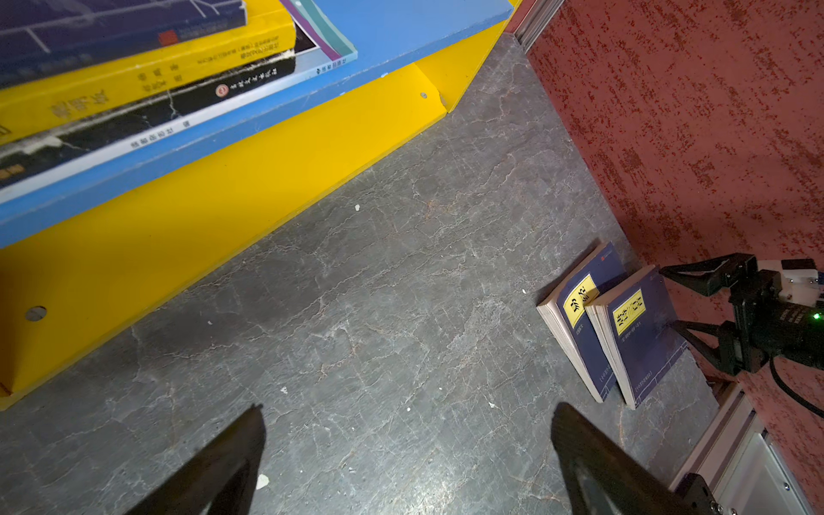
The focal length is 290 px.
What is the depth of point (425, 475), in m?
0.261
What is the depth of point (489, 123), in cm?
46.5
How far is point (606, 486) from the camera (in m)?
0.069
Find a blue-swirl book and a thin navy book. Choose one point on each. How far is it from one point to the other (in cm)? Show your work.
Blue-swirl book: at (633, 312), depth ~ 39.9 cm
Thin navy book: at (170, 22), depth ~ 10.8 cm
Gap across the image ~ 42.8 cm
Depth gap = 39.9 - 10.8 = 29.1 cm
Distance = sqrt(gap across the image**2 + depth gap**2) = sqrt(42.8**2 + 29.1**2) = 51.8 cm
